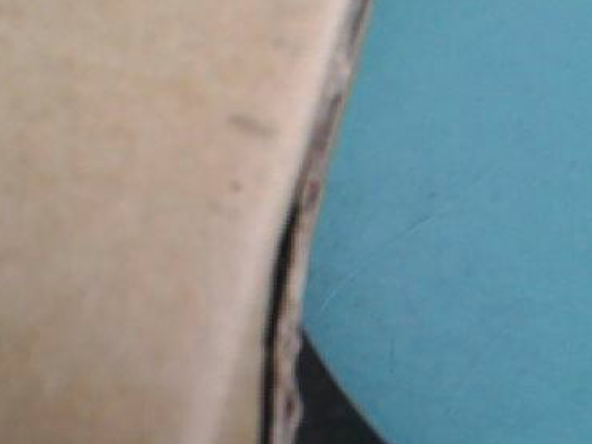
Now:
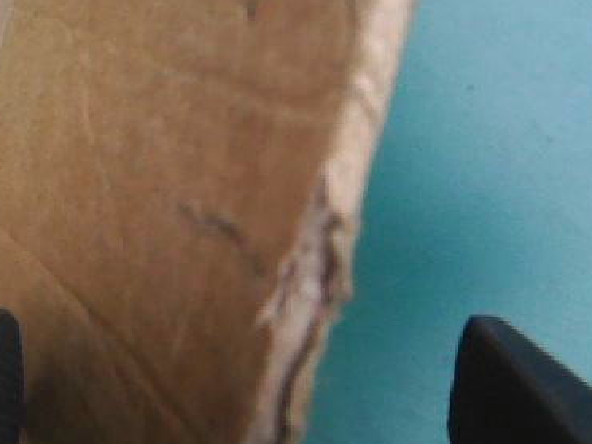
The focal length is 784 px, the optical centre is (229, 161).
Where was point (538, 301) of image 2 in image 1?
[539, 233]
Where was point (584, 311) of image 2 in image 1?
[569, 240]
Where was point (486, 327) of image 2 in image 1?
on the gripper
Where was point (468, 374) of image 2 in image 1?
on the gripper
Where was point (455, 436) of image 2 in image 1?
on the gripper
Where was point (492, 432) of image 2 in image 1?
on the gripper
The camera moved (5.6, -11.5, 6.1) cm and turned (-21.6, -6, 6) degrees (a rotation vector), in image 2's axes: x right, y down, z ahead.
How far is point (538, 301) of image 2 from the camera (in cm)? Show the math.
Match in image 1: (539, 233)
Lens distortion: small
With the camera's turn undone = (539, 233) rotated by (21.6, 6, -6) degrees = (647, -115)
Shift in y = -115 − 301 = -416 px
Pixels from centre = -115 − 161 = -276 px
Depth = (focal length × move down − pixels from centre × move ahead) / shift = (784 × (-11.5) − (-276) × 6.1) / (-416) = (-9016 − (-1683.6)) / (-416) = -7332.4 / (-416) = 17.6 cm
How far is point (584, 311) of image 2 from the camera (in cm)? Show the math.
Match in image 1: (569, 240)
Lens distortion: small
With the camera's turn undone = (569, 240) rotated by (21.6, 6, -6) degrees = (681, -111)
Shift in y = -111 − 311 = -422 px
Pixels from centre = -111 − 161 = -272 px
Depth = (focal length × move down − pixels from centre × move ahead) / shift = (784 × (-11.5) − (-272) × 6.1) / (-422) = (-9016 − (-1659.2)) / (-422) = -7356.8 / (-422) = 17.4 cm
